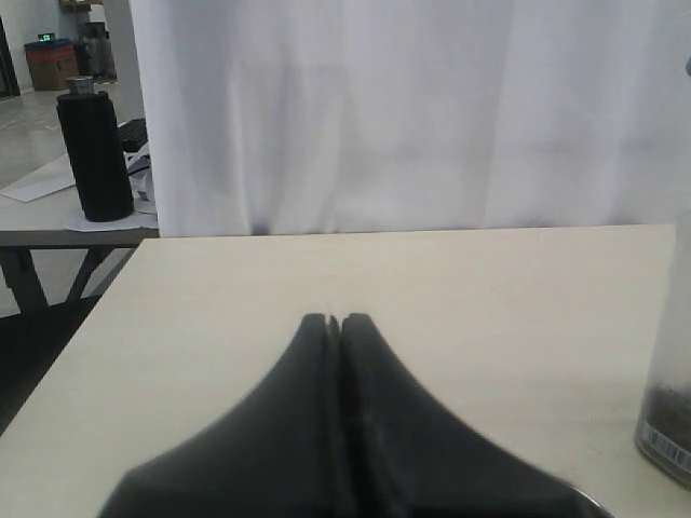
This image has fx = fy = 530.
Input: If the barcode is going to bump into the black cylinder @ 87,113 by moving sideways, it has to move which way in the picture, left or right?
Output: left
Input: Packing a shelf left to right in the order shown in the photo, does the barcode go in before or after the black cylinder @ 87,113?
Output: after
